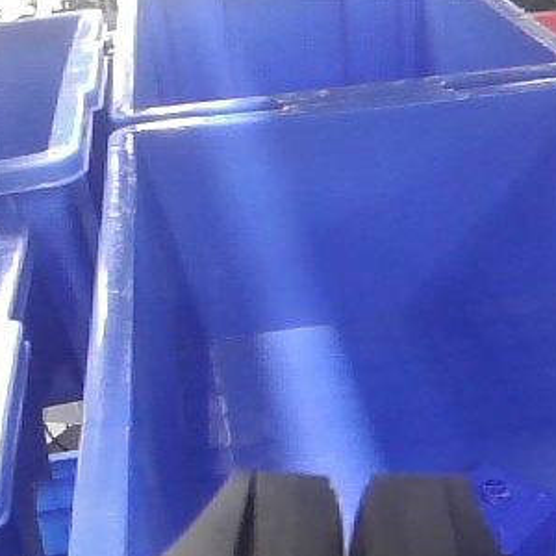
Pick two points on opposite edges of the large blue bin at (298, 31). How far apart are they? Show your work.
True size ≈ 35.5 cm
Endpoints: (115, 54), (514, 6)
Apparent size = √((514 - 115)² + (54 - 6)²) = 402 px
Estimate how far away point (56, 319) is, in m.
0.537
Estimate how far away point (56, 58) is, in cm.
81.5
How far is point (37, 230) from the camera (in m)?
0.520
